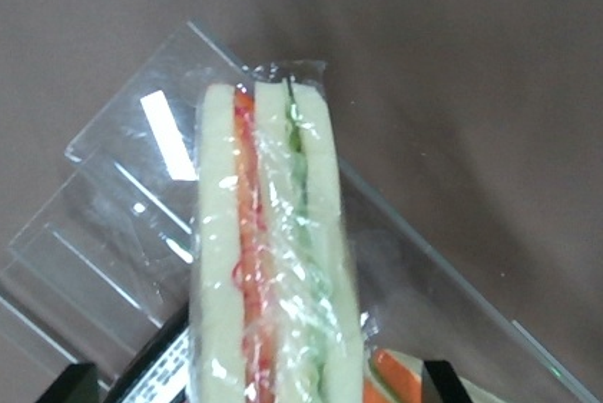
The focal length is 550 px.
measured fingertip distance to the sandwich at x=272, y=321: 15 millimeters
